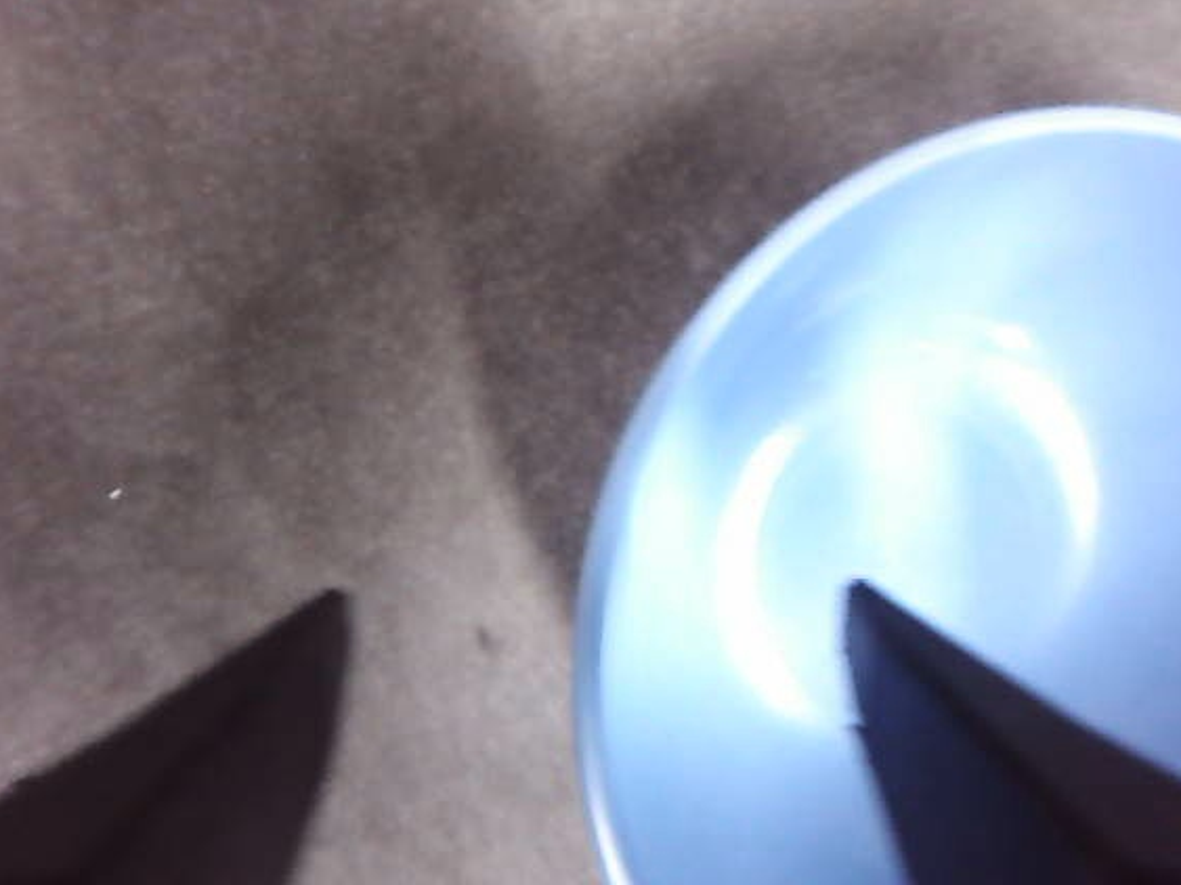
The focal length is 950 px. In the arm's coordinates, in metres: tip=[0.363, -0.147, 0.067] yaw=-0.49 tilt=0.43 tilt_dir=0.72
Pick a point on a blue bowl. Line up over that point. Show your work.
Blue bowl: at (963, 393)
Spot straight below the gripper: (606, 611)
Offset right in the picture ≈ 0.067 m
Offset up in the picture ≈ 0.029 m
Picture right, in the arm's axes = (cos(yaw), sin(yaw)) = (cos(-0.49), sin(-0.49)) = (0.882, -0.471)
Picture up, in the arm's axes = (-sin(yaw), cos(yaw)) = (0.471, 0.882)
Move = offset right × picture right + offset up × picture up = 0.067 × (0.882, -0.471) + 0.029 × (0.471, 0.882) = (0.073, -0.006) m
Goal = tip + move = (0.363, -0.147) + (0.073, -0.006) = (0.436, -0.153) m
Distance to move = √(0.073² + (-0.006)²) = 0.073 m
Lined up before the move (within 0.02 m)? 0.073 ≥ 0.02, so no
